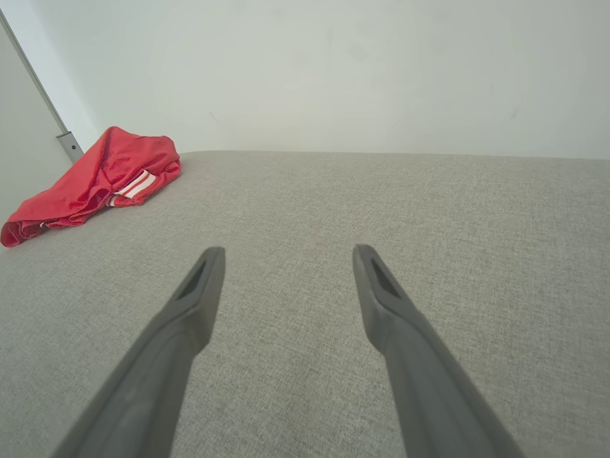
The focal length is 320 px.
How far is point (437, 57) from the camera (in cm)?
44.4
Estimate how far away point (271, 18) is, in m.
0.532
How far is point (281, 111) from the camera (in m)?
0.624
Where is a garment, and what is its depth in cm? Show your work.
Pixel: (89, 183)
Opposite edges: (20, 244), (165, 136)
Size in pixels = √((165 − 20)² + (244 − 136)²) = 181 px
Physical size ≈ 24.3 cm
Depth = focal length × physical size / size in pixels = 320 × 24.3 / 181 = 43.0 cm
